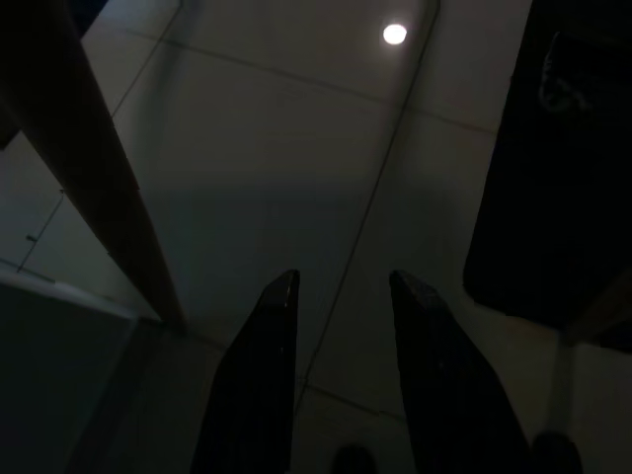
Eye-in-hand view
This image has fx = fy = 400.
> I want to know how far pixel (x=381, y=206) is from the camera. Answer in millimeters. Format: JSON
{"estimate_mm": 768}
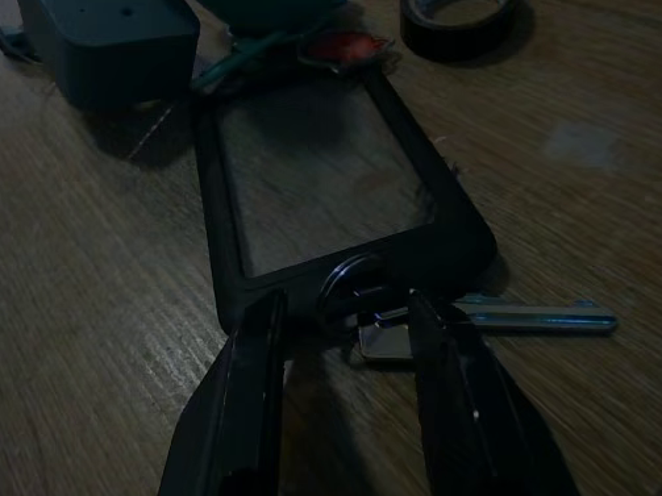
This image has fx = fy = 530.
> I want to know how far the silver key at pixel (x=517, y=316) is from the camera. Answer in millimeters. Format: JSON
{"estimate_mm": 120}
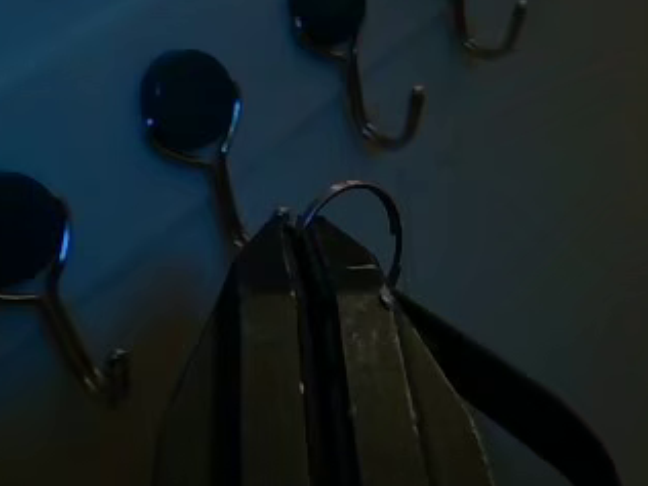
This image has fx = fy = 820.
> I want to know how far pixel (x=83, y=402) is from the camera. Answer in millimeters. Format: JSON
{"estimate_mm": 139}
